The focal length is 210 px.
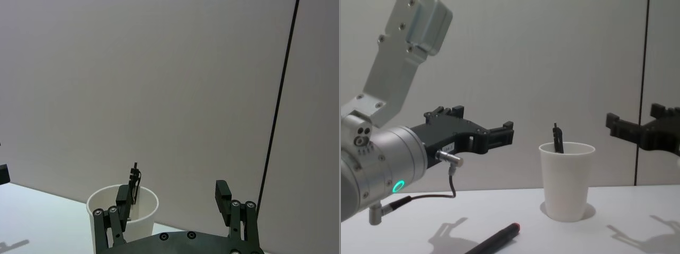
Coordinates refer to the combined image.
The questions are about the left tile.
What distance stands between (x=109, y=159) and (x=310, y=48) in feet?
1.196

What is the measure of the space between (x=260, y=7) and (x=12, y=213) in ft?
1.745

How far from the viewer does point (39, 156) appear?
1.478ft

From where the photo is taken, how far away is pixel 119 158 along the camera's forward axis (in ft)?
1.293

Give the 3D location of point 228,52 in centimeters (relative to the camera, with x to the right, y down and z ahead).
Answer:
(8.7, -10.7, 29.8)

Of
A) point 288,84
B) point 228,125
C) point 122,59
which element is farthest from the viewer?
point 122,59

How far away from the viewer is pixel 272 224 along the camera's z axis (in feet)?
1.102

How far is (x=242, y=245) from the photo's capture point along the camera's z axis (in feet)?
0.309

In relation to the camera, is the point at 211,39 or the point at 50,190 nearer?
the point at 211,39

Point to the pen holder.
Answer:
(140, 218)

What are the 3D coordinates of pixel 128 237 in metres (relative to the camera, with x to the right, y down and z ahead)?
(-0.043, 0.120, 0.226)

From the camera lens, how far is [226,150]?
0.332 metres

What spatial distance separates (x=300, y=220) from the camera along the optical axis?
322 millimetres

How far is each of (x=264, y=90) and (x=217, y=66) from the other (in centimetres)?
7.5

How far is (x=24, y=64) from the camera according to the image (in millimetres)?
408

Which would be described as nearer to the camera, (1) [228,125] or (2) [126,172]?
(1) [228,125]

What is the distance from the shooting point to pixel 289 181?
31.3cm

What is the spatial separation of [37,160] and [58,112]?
0.428 feet
